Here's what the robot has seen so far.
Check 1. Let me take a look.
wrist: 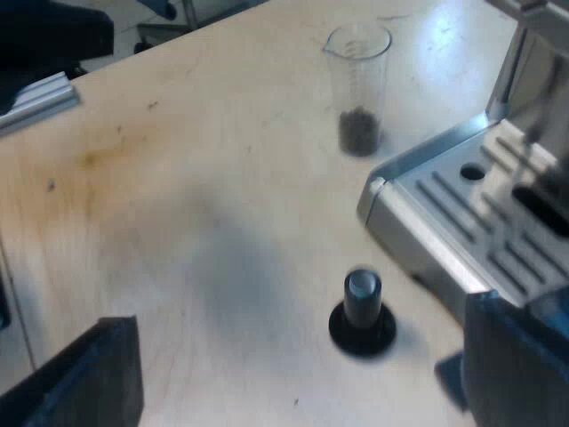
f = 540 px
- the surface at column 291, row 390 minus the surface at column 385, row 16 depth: -10.6 inches
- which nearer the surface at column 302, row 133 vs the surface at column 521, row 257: the surface at column 521, row 257
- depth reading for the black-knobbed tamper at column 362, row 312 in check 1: 14.5 inches
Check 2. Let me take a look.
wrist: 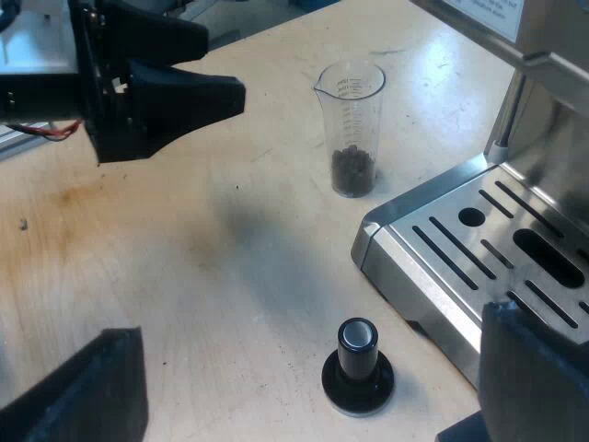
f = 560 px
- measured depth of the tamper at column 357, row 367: 14.0 inches
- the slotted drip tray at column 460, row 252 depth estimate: 15.5 inches
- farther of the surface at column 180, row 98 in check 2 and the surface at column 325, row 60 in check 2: the surface at column 325, row 60 in check 2
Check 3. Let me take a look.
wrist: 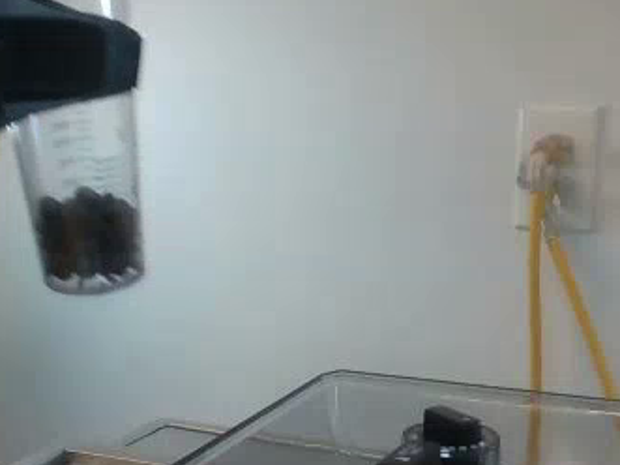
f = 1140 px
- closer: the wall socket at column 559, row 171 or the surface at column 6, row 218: the wall socket at column 559, row 171
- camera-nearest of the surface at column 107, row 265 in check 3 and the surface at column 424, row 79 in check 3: the surface at column 107, row 265 in check 3
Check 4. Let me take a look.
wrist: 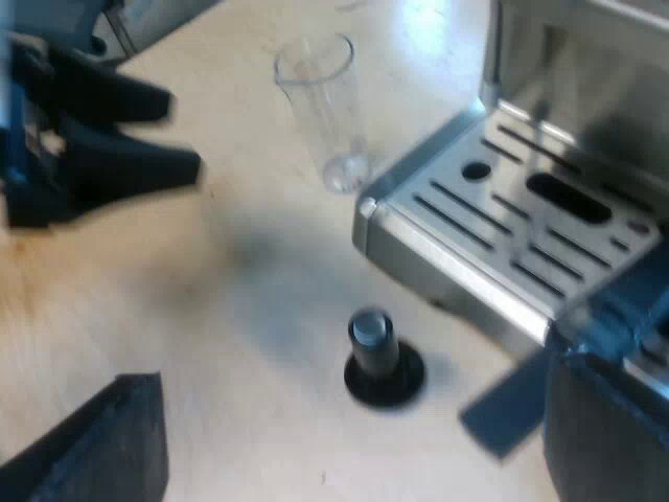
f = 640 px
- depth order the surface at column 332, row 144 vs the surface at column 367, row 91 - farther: the surface at column 367, row 91
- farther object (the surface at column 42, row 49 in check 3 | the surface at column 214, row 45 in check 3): the surface at column 214, row 45 in check 3
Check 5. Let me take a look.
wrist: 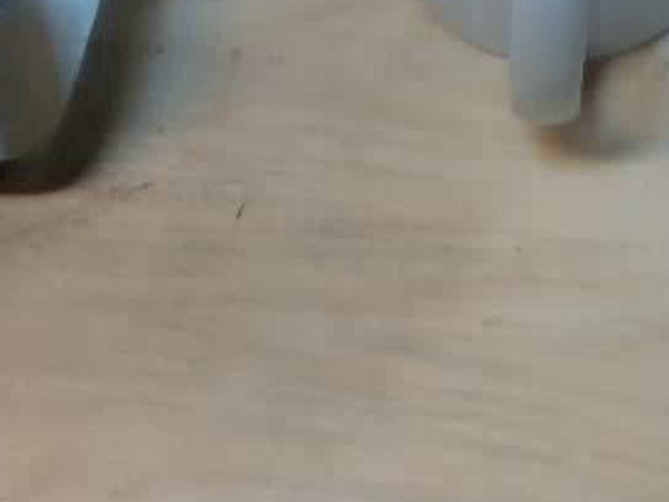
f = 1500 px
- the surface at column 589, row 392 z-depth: 12.4 inches
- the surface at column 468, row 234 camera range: 13.6 inches
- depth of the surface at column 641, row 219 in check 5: 13.5 inches
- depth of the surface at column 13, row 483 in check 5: 12.6 inches
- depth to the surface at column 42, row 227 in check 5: 14.3 inches
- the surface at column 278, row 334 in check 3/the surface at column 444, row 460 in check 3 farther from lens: the surface at column 278, row 334 in check 3
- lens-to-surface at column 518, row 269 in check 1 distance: 14.4 inches
